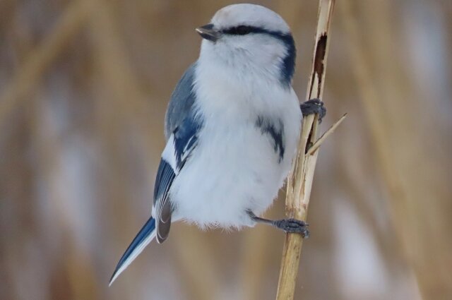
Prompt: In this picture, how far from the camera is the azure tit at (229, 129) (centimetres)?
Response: 30.2cm

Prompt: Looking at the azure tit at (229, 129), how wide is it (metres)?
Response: 0.049m

